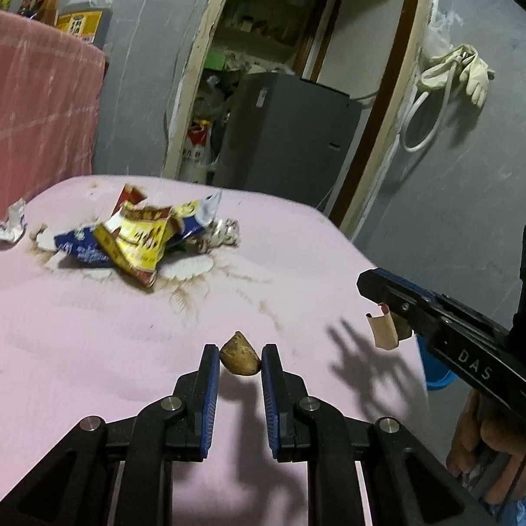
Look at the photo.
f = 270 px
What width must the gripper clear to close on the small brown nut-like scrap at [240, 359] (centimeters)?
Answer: ~1.6 cm
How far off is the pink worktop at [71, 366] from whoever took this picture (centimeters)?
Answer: ~12.5 cm
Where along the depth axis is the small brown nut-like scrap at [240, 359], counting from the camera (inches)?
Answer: ~4.7 in
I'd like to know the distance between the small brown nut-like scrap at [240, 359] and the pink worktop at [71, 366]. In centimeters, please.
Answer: ~9.7 cm
